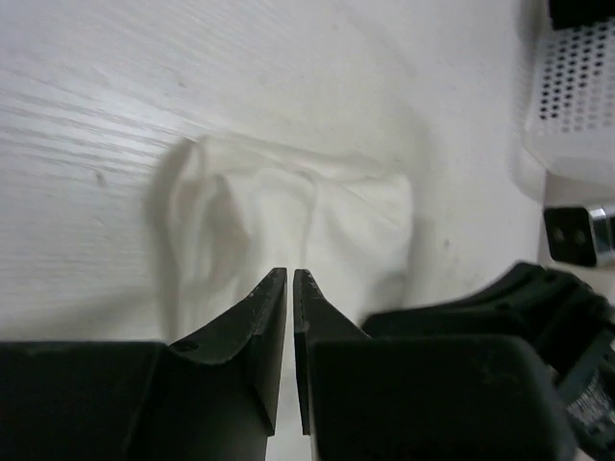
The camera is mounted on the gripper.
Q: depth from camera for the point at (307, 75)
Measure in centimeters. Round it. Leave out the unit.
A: 20
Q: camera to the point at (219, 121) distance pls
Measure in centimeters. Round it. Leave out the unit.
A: 16
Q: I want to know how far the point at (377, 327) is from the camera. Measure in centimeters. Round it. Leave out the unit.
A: 23
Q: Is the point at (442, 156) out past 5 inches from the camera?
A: yes
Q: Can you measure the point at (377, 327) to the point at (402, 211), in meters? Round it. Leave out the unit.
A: 0.10
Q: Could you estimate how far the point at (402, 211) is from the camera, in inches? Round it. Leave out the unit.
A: 11
